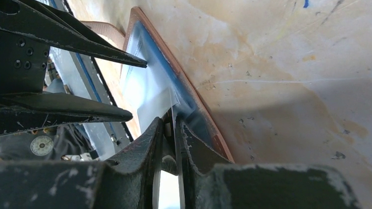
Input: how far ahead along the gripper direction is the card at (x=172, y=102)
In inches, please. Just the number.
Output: 0.3
